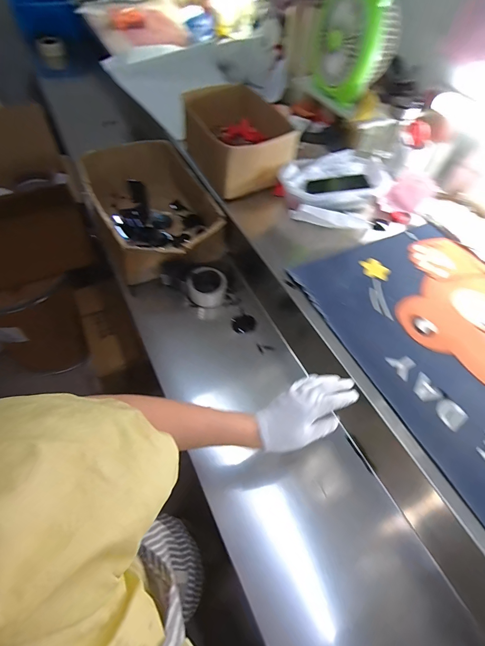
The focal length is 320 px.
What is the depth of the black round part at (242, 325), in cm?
79.4
